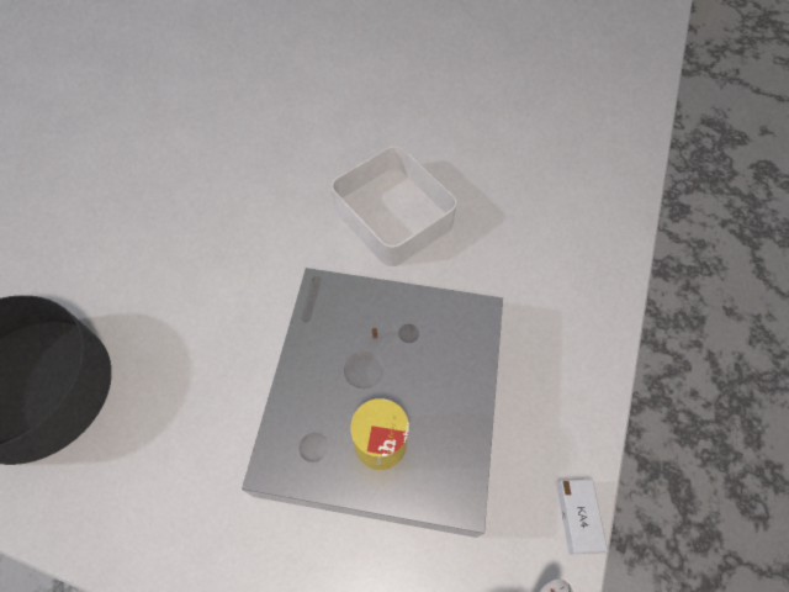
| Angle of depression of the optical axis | 62 deg |
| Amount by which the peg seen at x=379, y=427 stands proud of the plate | 1.9 inches |
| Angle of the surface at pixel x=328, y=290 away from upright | 90 deg |
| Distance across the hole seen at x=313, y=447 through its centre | 0.9 inches |
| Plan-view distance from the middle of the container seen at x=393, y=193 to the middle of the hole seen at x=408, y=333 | 6.0 inches |
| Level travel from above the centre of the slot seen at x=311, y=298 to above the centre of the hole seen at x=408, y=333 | 3.6 inches |
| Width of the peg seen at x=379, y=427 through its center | 1.6 inches |
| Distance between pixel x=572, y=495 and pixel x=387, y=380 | 6.6 inches |
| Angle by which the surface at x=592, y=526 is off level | 0 deg |
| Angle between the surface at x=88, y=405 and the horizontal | 89 deg |
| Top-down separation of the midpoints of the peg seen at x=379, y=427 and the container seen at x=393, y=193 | 9.6 inches |
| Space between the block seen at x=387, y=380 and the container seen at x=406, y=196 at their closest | 1.5 inches |
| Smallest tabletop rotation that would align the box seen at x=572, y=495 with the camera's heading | 4 deg |
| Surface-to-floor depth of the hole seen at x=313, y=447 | 0.4 inches |
